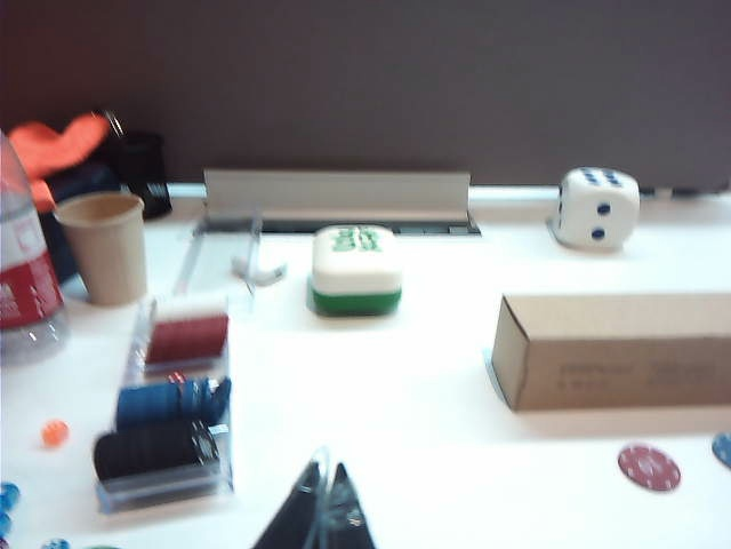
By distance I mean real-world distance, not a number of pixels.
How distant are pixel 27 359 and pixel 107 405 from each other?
0.09 meters

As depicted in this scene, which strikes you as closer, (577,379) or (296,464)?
(296,464)

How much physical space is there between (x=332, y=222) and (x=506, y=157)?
273mm

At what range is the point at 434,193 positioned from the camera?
740 millimetres

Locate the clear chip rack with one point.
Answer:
(169, 413)

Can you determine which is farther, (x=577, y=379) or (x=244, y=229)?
(x=244, y=229)

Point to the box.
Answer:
(611, 349)

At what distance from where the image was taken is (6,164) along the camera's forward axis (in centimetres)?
37.7

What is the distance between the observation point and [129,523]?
0.988ft

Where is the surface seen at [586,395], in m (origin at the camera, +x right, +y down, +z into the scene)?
(0.157, 0.089, 0.387)

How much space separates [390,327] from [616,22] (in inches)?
19.97

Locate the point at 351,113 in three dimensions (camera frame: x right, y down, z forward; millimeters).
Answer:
(-33, -221, 709)

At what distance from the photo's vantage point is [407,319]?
49.7 centimetres

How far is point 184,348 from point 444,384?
206 mm

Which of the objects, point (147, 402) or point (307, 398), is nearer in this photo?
point (147, 402)

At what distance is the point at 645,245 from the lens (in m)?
0.66

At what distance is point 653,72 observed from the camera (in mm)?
702

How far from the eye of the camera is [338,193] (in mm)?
730

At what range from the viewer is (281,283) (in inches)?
21.74
